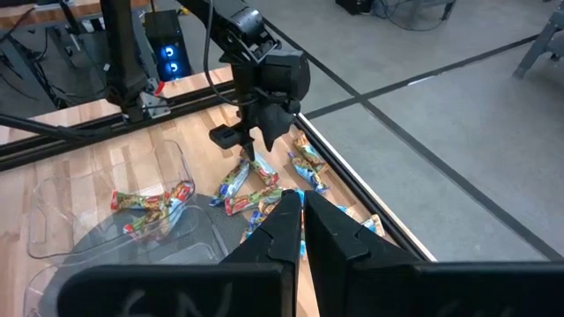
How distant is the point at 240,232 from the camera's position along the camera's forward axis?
554mm

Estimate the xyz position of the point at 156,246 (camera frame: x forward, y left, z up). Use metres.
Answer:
(0.528, 0.228, -0.167)

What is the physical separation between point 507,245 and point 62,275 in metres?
1.808

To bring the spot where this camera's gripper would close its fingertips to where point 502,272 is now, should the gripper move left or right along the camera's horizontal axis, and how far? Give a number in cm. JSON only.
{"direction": "right", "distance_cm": 1.8}

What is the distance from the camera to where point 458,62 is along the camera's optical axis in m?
2.678

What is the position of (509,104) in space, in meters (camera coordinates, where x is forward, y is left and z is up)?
(2.239, -1.806, 0.404)

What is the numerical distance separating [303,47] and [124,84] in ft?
8.151

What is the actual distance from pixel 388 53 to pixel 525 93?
46.26 inches

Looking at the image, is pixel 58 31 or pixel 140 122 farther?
pixel 58 31

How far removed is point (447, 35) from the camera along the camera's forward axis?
10.090 ft

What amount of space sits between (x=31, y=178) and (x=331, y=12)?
357.0 centimetres

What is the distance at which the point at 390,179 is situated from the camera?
5.632ft

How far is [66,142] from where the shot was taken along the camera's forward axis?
0.698m

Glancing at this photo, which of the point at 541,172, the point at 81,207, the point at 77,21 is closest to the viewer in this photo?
the point at 81,207

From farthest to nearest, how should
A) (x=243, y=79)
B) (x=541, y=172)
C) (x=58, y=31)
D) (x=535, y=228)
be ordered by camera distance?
1. (x=58, y=31)
2. (x=541, y=172)
3. (x=535, y=228)
4. (x=243, y=79)

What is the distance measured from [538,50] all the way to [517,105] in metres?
0.562

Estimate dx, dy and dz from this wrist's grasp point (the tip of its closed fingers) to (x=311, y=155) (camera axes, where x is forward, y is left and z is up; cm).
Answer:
(55.3, -6.1, 1.9)

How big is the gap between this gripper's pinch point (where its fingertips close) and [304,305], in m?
0.425

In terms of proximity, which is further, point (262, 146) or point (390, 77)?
point (390, 77)

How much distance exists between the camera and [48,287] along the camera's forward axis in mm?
481

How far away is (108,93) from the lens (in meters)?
0.671

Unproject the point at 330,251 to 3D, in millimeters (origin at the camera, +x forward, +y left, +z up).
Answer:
(74, -13, -25)

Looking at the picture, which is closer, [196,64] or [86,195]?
[86,195]

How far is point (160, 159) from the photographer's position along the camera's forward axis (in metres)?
0.681

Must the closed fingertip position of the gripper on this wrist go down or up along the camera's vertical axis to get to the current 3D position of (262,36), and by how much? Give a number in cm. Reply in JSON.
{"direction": "up", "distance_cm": 20.7}

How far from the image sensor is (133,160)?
680mm

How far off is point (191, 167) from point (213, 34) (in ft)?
1.066
